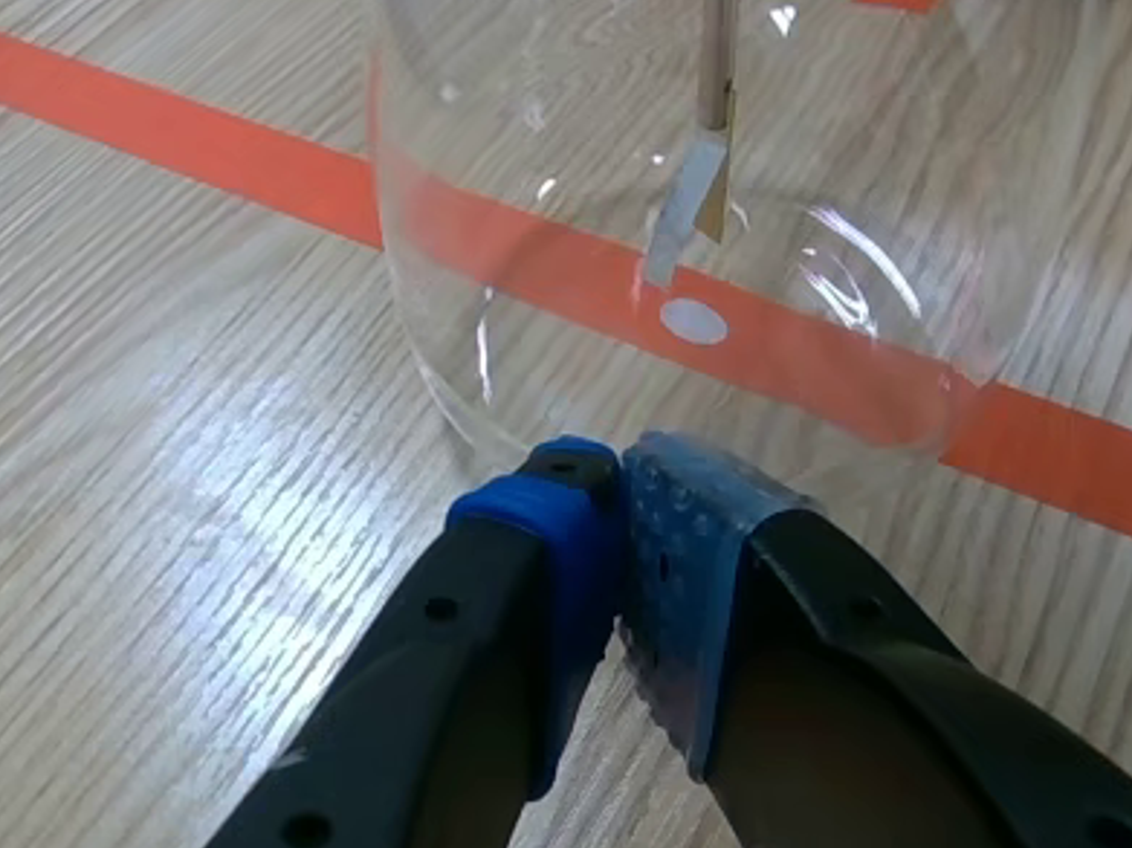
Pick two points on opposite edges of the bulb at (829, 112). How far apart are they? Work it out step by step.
Real span ≈ 14.3 cm
Edge pixels: (372, 112), (1084, 112)
Span in the image = 1084 - 372 = 712 px
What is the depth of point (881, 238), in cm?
20.4
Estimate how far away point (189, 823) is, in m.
0.149
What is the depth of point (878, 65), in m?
0.237
